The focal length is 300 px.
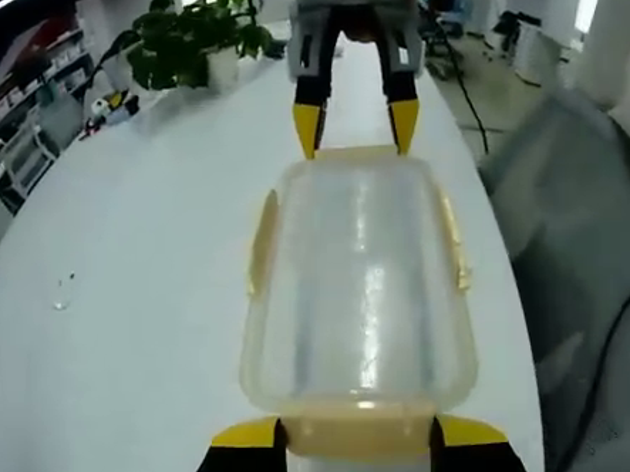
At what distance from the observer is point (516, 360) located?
206 millimetres

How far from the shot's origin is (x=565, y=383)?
0.180 m

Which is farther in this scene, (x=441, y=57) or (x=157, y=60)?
(x=441, y=57)

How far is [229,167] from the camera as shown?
0.442m

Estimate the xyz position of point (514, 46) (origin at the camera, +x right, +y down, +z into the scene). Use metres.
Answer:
(2.443, -2.674, 2.755)

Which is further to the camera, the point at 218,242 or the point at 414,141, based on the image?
the point at 414,141

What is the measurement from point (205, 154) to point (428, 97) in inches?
17.21

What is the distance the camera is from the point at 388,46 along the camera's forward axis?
7.28 inches

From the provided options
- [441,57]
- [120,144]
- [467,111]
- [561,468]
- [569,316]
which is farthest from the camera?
[441,57]

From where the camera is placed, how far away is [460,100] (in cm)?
216.3

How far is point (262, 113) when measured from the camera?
0.554 meters

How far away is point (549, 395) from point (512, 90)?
3331 mm

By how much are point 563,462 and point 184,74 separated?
926 mm

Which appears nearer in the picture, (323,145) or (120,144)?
(323,145)

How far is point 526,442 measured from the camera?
0.157 meters

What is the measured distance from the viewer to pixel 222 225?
360mm

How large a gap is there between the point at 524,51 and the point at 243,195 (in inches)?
149.58

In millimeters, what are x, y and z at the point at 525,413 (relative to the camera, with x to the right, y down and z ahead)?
(175, 145, 174)

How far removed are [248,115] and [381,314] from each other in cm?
50.2

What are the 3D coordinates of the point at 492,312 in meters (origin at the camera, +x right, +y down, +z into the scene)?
(0.166, 0.068, 0.241)

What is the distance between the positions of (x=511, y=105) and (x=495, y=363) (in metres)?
2.816

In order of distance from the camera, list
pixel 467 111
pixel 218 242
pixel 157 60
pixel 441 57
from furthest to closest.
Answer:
pixel 441 57 → pixel 467 111 → pixel 157 60 → pixel 218 242

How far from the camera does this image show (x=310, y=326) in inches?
7.44
